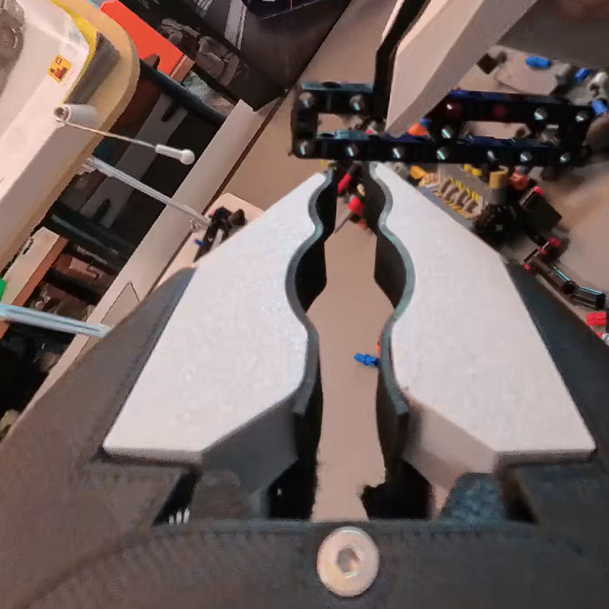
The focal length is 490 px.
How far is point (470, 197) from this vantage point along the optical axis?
22.5 cm

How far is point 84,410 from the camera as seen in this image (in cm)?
7.5

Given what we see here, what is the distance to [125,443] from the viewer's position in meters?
0.071

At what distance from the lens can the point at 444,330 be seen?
0.080 meters

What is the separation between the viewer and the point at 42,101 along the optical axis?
1.153 ft

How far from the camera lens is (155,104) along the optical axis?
1.330 metres

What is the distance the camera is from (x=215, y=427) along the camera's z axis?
0.071 m

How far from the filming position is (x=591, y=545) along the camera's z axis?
0.184 ft
